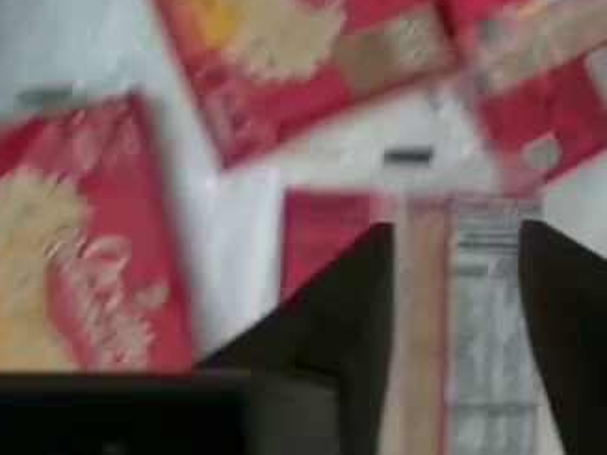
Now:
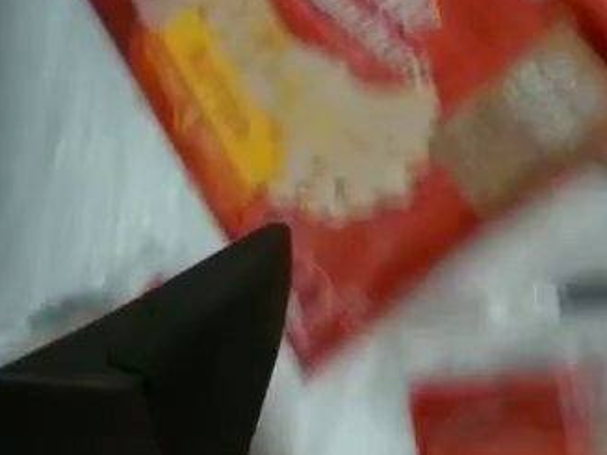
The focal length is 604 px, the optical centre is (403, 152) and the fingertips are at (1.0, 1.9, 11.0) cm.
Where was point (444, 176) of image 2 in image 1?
[336, 71]
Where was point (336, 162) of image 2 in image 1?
[271, 44]
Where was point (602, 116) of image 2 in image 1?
[434, 60]
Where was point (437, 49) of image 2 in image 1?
out of view
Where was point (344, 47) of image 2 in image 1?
out of view
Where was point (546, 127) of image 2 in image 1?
[403, 58]
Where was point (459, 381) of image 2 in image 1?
[315, 192]
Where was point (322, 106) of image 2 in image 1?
[268, 6]
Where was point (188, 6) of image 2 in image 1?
out of view
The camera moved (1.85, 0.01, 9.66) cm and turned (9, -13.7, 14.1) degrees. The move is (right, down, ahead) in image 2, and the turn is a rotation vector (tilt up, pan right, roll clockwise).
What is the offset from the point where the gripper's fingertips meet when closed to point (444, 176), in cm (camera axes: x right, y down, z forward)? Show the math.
Match in image 1: (336, 71)
Lens distortion: small
With the camera's turn undone = (336, 71) rotated by (-9, 13.7, -14.1) degrees = (474, 167)
Disparity in x = 474 - 444 = 30 px
Pixels from centre = 474 - 403 = 71 px
Depth = (focal length · move right - pixels from centre · move ahead) / disparity = (604 · 1.85 - 71 · 9.66) / 30 = (1117.4 - 685.86) / 30 = 431.54 / 30 = 14.4 cm
Right of the camera = (x - centre x) · depth / focal length = (444 - 403) · 14.4 / 604 = 1.0 cm
Down from the camera = (y - centre y) · depth / focal length = (176 - 152) · 14.4 / 604 = 0.6 cm
From the fingertips = (right, down, depth) - fingertips = (1.0, 0.6, 14.4) - (1.0, 1.9, 11.0) = (0.0, -1.3, 3.4) cm
Would closing now pinch that exact spot? no
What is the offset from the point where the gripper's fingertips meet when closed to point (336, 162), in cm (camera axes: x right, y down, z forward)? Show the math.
Match in image 1: (271, 44)
Lens distortion: small
With the camera's turn undone = (271, 44) rotated by (-9, 13.7, -14.1) degrees = (407, 158)
Disparity in x = 407 - 336 = 71 px
Pixels from centre = 407 - 403 = 4 px
Depth = (focal length · move right - pixels from centre · move ahead) / disparity = (604 · 1.85 - 4 · 9.66) / 71 = (1117.4 - 38.64) / 71 = 1078.76 / 71 = 15.2 cm
Right of the camera = (x - centre x) · depth / focal length = (336 - 403) · 15.2 / 604 = -1.7 cm
Down from the camera = (y - centre y) · depth / focal length = (162 - 152) · 15.2 / 604 = 0.3 cm
From the fingertips = (right, down, depth) - fingertips = (-1.7, 0.3, 15.2) - (1.0, 1.9, 11.0) = (-2.7, -1.6, 4.2) cm
Would closing now pinch that exact spot? no
